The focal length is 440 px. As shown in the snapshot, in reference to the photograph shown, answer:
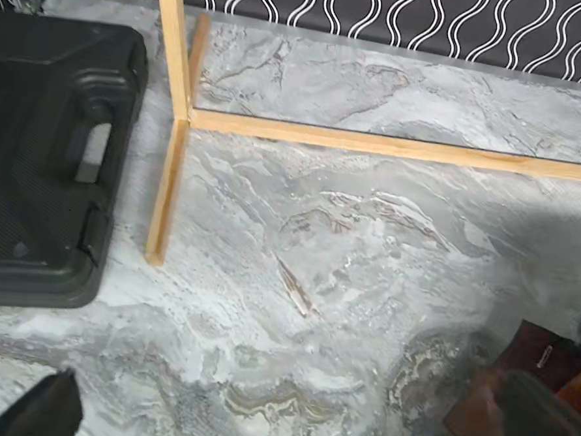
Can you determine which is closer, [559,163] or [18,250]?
[18,250]

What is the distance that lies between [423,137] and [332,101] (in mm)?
105

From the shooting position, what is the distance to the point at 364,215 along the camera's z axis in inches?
16.22

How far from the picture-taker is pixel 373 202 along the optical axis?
42.0 cm

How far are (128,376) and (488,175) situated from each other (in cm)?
37.8

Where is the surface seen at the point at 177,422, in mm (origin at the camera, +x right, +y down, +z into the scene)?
(-77, 126, 316)

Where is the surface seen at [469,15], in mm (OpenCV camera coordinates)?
(215, -229, 499)

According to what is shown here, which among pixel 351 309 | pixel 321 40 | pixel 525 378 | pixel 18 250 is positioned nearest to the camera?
pixel 525 378

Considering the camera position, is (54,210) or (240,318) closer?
(54,210)

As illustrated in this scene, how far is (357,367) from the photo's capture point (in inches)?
13.84

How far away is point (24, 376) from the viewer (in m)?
0.315

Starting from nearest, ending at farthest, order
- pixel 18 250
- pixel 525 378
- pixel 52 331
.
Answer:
1. pixel 525 378
2. pixel 18 250
3. pixel 52 331

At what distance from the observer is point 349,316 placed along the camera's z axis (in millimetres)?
368

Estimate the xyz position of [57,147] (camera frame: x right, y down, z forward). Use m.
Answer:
(-0.173, -0.050, 0.320)

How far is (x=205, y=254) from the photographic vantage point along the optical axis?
36.8 cm

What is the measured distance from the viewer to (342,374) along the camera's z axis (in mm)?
348

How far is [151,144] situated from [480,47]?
418mm

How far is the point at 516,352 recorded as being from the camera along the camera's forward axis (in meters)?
0.307

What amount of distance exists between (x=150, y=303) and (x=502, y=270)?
30.8 centimetres

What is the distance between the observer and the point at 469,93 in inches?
19.97

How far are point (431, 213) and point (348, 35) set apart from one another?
0.248 m

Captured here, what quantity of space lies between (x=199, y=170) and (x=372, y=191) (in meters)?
0.167

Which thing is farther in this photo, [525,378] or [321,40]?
[321,40]
